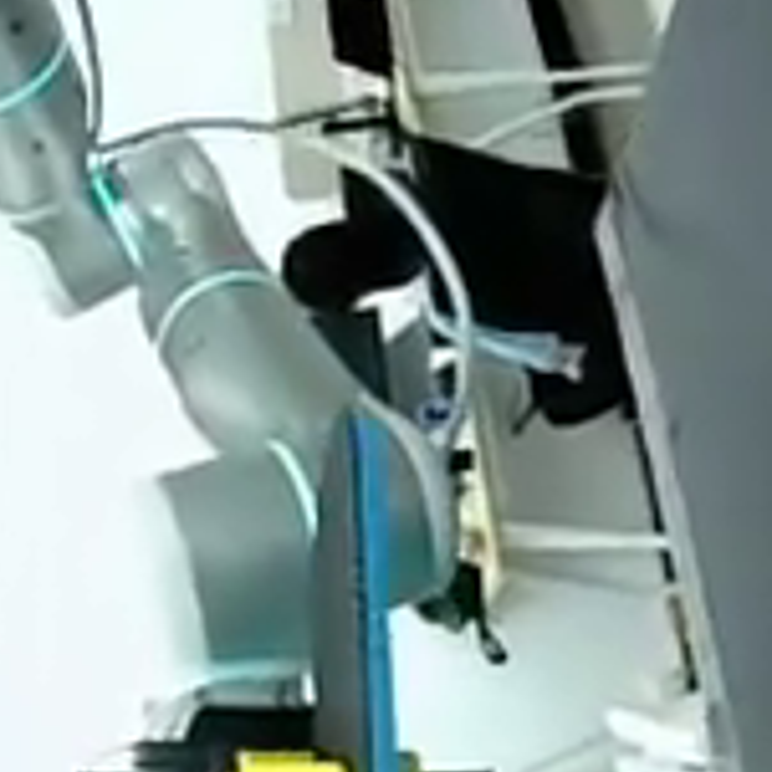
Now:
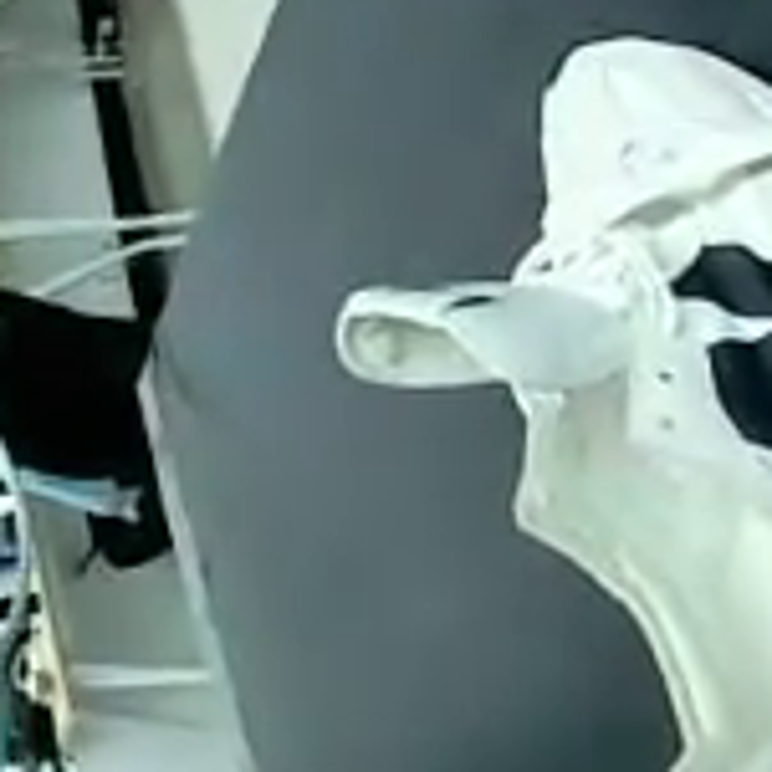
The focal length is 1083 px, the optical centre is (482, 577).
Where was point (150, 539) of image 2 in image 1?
[598, 396]
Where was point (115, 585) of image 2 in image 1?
[555, 444]
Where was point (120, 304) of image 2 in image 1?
[557, 157]
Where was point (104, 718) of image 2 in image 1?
[535, 579]
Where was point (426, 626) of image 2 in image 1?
out of view
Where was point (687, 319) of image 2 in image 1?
out of view
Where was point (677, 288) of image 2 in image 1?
out of view
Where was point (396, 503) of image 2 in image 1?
out of view
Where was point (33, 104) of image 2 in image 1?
out of view
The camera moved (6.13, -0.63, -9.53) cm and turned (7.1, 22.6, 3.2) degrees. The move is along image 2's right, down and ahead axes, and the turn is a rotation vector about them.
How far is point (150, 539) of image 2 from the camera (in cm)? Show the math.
In image 1: (598, 396)
Lens distortion: too large to triangulate
Depth by eye ≈ 281.2 cm
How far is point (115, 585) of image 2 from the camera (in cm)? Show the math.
In image 1: (555, 444)
Lens distortion: too large to triangulate
Depth by eye ≈ 332.4 cm
